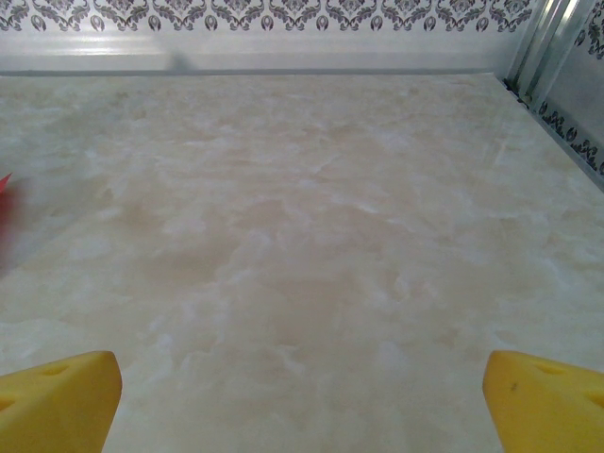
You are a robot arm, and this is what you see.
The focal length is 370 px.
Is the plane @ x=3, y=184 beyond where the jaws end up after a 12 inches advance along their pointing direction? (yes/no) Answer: no
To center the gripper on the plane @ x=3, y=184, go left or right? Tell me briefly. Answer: Easy: left.
